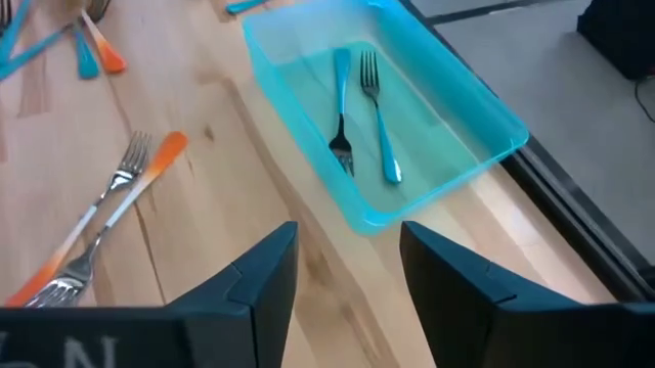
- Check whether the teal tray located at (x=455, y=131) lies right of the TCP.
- Yes.
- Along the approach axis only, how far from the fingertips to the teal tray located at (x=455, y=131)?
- Close to 28.1 cm.
